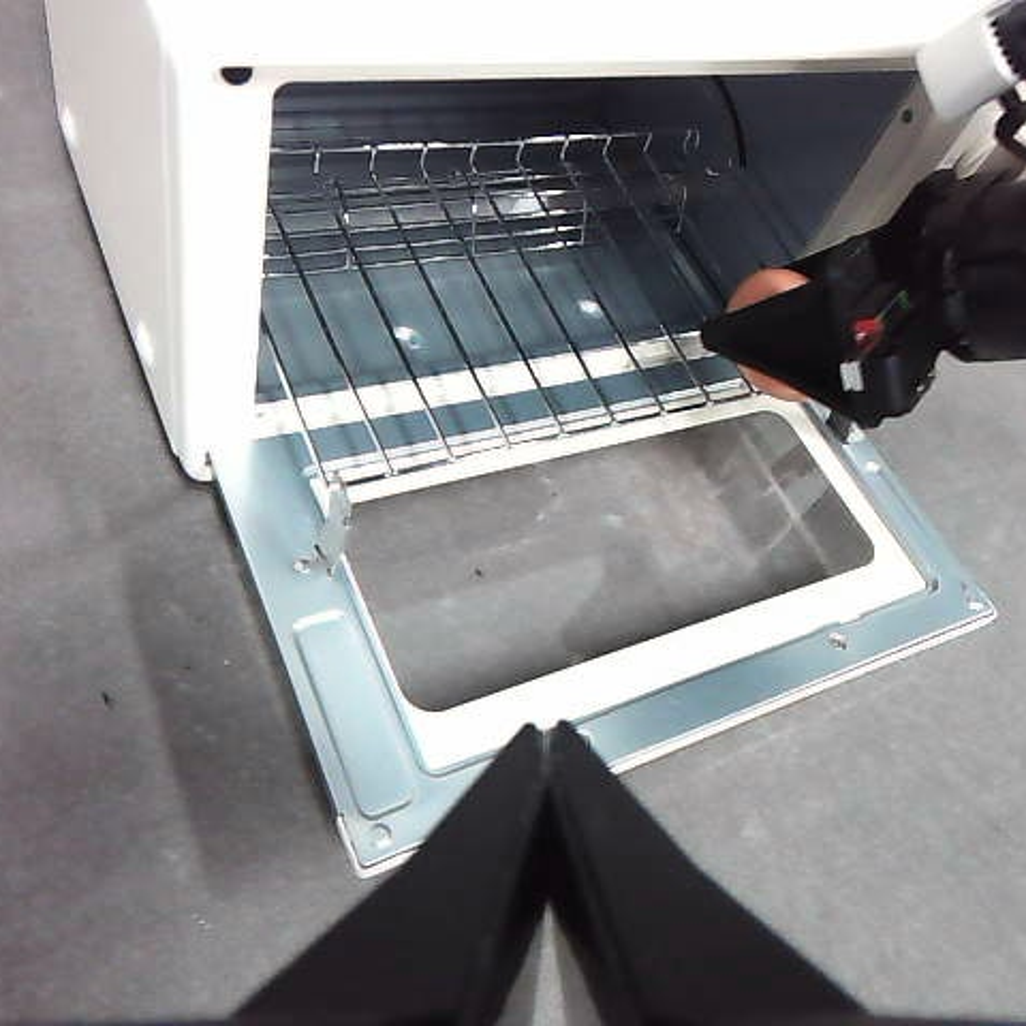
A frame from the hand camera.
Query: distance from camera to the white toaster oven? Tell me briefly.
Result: 46.2 cm or so.
